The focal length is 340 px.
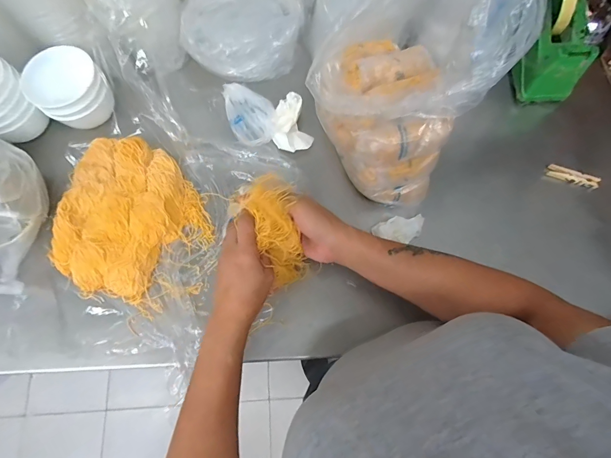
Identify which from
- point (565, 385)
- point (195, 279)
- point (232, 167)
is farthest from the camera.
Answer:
point (232, 167)

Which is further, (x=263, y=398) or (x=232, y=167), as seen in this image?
(x=263, y=398)

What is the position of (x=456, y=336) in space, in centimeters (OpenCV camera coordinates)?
(11.8, 8.4, 25.6)

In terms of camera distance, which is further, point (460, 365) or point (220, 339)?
point (220, 339)

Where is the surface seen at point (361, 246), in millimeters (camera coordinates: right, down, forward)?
(66, 21, 395)

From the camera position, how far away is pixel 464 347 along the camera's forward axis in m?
0.242

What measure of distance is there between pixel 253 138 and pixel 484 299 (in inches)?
15.89

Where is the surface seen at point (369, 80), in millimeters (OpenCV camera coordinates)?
(80, -183, 426)

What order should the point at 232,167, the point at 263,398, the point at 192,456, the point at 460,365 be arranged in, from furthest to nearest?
the point at 263,398 → the point at 232,167 → the point at 192,456 → the point at 460,365

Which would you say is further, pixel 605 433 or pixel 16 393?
pixel 16 393

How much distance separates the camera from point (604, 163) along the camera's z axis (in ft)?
1.693

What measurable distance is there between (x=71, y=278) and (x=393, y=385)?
486 mm

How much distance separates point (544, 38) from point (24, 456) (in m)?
1.934

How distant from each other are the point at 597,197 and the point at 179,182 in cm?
64.3

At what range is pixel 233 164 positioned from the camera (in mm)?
553

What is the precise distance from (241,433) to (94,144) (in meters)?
1.110

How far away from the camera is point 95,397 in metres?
1.280

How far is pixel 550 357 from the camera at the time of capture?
0.212 m

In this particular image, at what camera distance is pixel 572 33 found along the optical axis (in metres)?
0.503

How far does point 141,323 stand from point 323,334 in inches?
10.09

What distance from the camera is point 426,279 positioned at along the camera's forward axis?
362 mm

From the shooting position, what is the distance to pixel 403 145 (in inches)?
15.66

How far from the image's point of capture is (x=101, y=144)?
1.772ft
